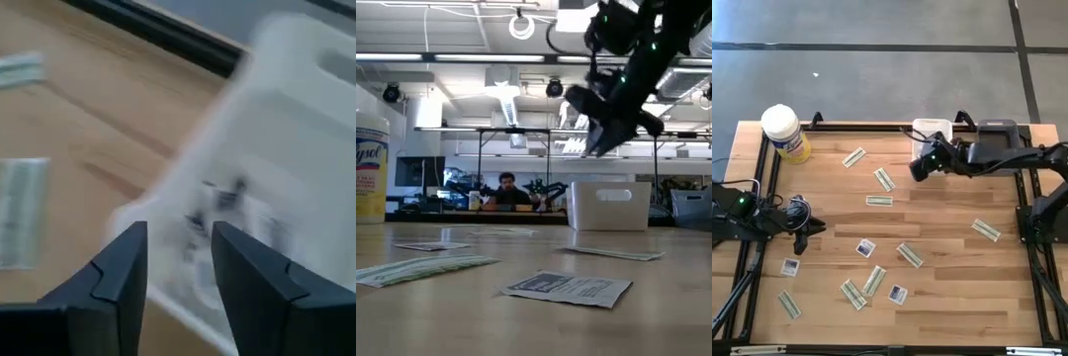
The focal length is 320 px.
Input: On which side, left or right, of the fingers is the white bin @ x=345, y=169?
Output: right
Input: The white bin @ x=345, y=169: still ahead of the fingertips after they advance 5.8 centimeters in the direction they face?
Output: yes
